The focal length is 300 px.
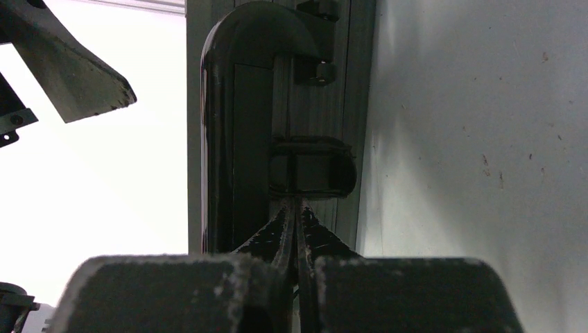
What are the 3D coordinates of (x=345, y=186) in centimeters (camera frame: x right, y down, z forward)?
(2.4, 0.9, 14.5)

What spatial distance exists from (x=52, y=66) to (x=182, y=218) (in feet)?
2.296

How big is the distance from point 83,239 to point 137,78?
0.430 metres

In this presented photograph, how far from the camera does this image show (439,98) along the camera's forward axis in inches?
5.00

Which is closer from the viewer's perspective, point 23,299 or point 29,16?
point 29,16

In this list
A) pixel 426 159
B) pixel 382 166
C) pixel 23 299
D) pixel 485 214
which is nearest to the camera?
pixel 485 214

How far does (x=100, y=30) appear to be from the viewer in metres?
0.756

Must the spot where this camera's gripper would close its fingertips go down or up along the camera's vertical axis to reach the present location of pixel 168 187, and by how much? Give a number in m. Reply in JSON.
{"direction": "down", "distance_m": 0.036}

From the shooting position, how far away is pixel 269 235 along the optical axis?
0.305 ft

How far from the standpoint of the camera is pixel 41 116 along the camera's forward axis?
710 mm

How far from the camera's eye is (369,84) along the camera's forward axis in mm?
171

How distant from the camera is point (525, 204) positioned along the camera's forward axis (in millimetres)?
94

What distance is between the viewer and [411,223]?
14.3 cm

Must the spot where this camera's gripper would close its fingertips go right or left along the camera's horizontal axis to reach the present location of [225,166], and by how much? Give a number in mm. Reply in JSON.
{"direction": "left", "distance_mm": 26}

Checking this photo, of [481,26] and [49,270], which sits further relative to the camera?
[49,270]

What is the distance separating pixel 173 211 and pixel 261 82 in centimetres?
77.3

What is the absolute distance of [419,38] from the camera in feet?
0.451

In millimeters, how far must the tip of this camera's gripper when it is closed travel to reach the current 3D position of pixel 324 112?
49

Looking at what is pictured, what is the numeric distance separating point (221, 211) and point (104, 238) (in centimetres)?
79.9

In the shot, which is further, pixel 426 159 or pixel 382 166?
pixel 382 166

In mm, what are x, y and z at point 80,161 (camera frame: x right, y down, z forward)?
(-538, -15, 734)

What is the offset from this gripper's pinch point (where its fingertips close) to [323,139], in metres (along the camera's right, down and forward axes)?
(0.014, -0.031, 0.002)

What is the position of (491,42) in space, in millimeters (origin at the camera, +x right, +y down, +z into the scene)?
(69, -45, 105)

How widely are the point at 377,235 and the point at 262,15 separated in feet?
0.413

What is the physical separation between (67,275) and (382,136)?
2.840ft

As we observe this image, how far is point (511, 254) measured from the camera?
0.324 ft

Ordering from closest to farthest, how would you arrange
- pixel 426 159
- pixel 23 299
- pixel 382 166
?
pixel 426 159 < pixel 382 166 < pixel 23 299
